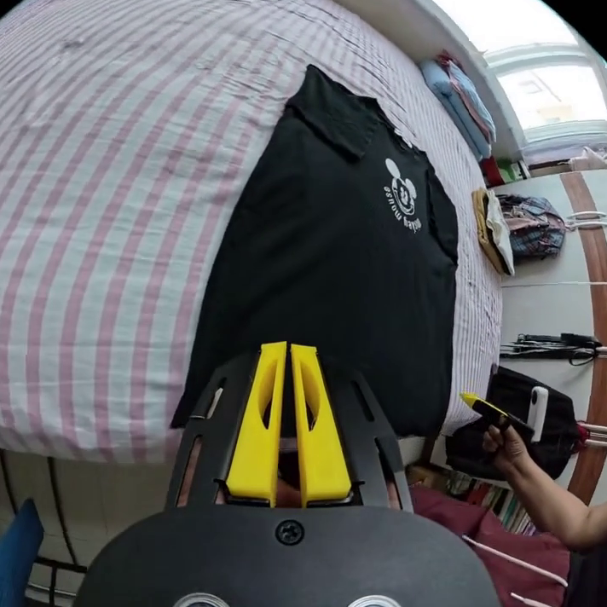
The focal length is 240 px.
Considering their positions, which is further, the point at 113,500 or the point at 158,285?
the point at 113,500

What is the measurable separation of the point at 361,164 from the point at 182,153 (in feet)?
1.108

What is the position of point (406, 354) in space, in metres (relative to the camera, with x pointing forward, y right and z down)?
(0.453, 0.208, 0.095)

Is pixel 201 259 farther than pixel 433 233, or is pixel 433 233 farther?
pixel 433 233

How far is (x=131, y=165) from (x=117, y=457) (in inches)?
13.23

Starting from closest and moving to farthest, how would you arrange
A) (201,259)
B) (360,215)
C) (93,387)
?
1. (93,387)
2. (201,259)
3. (360,215)

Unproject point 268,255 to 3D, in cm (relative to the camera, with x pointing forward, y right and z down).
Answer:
(30.2, -4.4, -6.2)

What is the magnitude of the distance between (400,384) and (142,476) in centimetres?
88.8

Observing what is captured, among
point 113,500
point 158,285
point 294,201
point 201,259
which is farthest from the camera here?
point 113,500

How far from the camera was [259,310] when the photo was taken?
28.6 centimetres

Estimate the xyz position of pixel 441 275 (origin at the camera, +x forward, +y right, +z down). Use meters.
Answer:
(0.591, 0.365, -0.084)

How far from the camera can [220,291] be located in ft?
0.852

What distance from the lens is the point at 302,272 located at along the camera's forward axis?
1.079ft

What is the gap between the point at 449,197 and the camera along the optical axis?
0.751 m

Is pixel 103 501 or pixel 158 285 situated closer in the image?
pixel 158 285

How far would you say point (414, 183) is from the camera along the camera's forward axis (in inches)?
22.49

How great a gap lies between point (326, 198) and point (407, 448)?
6.419 ft

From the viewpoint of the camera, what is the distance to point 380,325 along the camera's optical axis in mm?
413

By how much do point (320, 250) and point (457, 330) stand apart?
1.815 feet

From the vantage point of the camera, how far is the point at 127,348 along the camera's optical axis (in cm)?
19.3

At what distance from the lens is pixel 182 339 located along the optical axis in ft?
0.758

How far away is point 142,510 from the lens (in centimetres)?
53.6

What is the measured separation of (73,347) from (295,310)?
0.854ft
